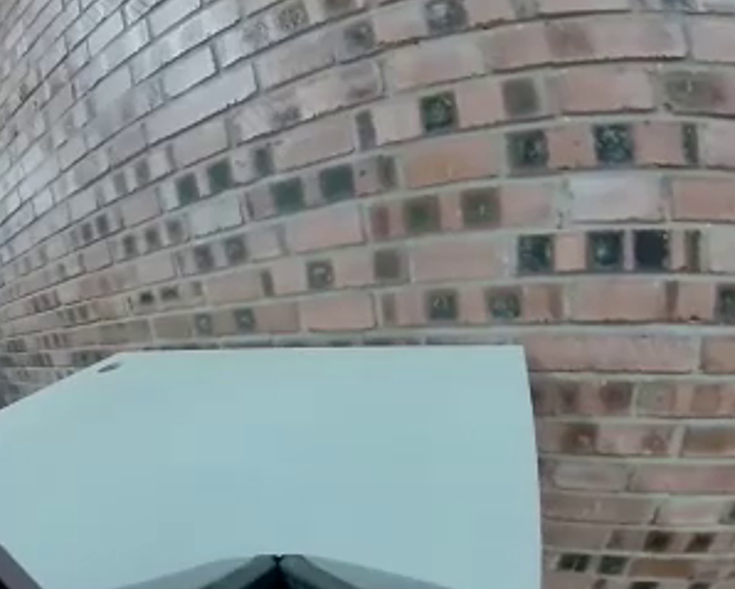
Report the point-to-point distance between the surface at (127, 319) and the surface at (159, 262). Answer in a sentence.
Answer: The distance separating the surface at (127, 319) and the surface at (159, 262) is roughly 186 millimeters.
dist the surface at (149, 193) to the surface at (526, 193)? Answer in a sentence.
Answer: The straight-line distance between the surface at (149, 193) and the surface at (526, 193) is 603 millimeters.
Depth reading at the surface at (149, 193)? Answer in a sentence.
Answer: The distance from the camera to the surface at (149, 193) is 612 millimeters.
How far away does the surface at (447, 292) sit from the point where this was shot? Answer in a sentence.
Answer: The picture puts the surface at (447, 292) at a depth of 499 millimeters.
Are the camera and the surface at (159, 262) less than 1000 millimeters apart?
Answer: Yep.
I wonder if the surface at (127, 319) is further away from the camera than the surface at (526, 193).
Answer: Yep.
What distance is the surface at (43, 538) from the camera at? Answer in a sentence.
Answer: The surface at (43, 538) lies at roughly 169 millimeters from the camera.
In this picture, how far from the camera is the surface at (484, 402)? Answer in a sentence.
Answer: The scene depth at the surface at (484, 402) is 335 millimeters.
